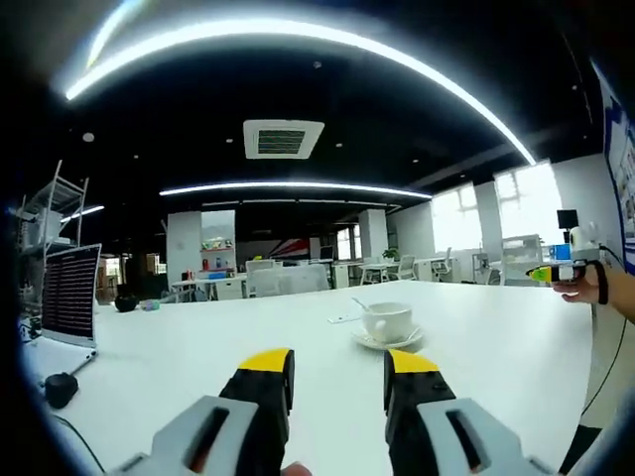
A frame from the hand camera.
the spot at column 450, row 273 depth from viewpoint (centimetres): 437
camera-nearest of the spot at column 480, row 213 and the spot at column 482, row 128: spot at column 482, row 128
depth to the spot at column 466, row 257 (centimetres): 452
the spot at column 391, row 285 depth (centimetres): 121
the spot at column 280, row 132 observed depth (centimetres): 209
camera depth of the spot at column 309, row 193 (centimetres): 495
